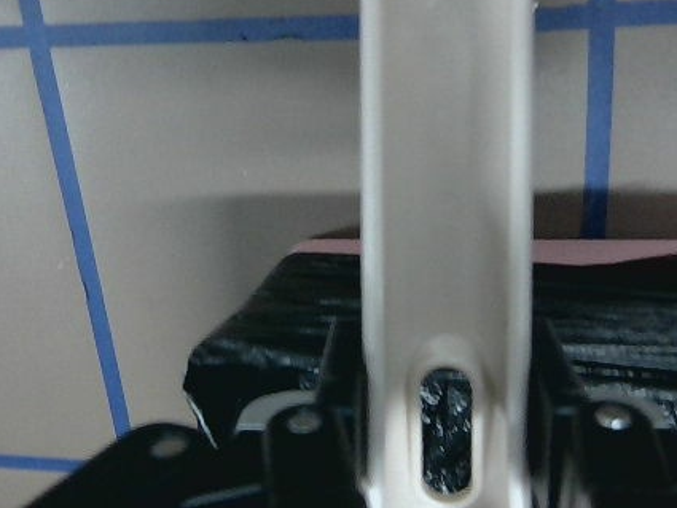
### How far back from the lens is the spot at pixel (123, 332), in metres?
approximately 0.366 metres

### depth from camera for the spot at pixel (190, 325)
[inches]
approximately 14.0 inches

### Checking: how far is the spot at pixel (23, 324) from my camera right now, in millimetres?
approximately 376 millimetres

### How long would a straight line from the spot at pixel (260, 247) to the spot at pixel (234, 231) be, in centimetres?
approximately 1.3 centimetres

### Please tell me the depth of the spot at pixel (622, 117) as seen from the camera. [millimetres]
approximately 285 millimetres

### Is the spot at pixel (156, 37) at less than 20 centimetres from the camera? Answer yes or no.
no

